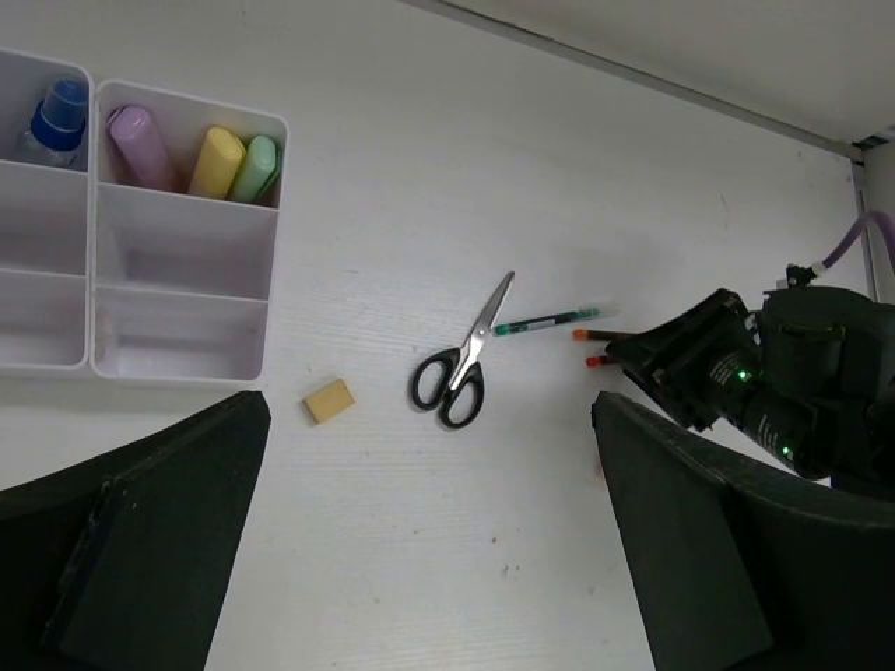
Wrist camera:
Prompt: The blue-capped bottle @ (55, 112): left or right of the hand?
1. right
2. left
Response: 2.

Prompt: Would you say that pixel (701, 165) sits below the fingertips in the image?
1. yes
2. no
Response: 2.

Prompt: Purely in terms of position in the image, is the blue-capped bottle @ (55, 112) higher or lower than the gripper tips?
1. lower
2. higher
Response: 2.

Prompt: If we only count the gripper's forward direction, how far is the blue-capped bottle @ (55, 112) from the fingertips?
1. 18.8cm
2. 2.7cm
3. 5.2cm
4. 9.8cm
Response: 1.

